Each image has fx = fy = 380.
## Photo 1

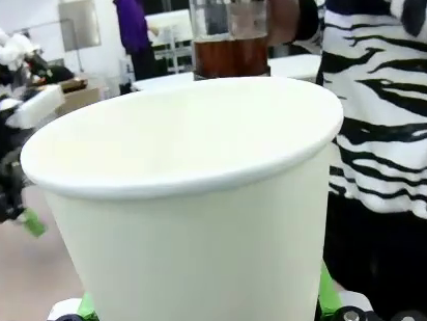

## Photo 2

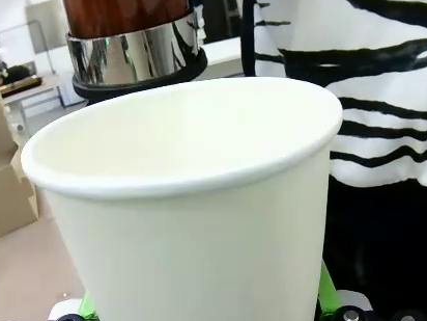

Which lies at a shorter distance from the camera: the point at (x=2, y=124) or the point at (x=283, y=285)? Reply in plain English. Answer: From the camera's viewpoint, the closer of the point at (x=2, y=124) and the point at (x=283, y=285) is the point at (x=283, y=285).
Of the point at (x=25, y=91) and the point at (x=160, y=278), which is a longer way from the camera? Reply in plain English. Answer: Checking the point at (x=25, y=91) against the point at (x=160, y=278), the farther from the camera turns out to be the point at (x=25, y=91).
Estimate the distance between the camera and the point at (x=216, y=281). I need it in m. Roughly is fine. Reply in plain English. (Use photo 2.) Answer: From the lens, the point at (x=216, y=281) is about 0.07 m away.
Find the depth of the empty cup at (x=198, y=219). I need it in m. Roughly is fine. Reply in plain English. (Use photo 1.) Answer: Measured from the camera, the empty cup at (x=198, y=219) is 0.06 m away.
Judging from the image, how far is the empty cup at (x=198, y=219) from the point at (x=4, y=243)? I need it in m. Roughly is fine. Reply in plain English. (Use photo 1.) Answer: The empty cup at (x=198, y=219) and the point at (x=4, y=243) are 0.67 m apart.
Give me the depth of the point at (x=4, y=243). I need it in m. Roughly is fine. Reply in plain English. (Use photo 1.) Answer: The distance between the camera and the point at (x=4, y=243) comes out to 0.60 m.
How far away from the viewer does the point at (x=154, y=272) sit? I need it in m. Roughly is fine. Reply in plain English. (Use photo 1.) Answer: The point at (x=154, y=272) has a depth from the camera of 0.07 m.
